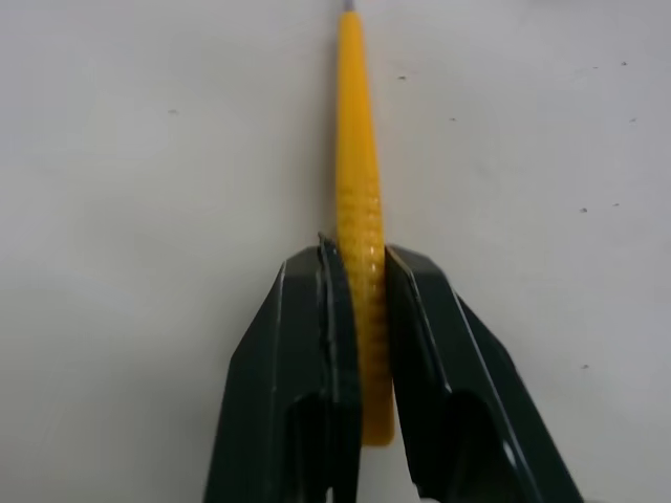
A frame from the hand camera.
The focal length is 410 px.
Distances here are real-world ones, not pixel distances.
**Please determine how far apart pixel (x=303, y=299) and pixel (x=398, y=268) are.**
Approximately 2.1 centimeters

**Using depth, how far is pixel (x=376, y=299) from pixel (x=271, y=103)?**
Approximately 6.7 centimeters

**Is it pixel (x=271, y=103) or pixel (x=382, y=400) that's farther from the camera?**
Pixel (x=271, y=103)

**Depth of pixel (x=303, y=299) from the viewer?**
Approximately 6.7 centimeters

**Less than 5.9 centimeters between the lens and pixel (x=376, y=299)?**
No

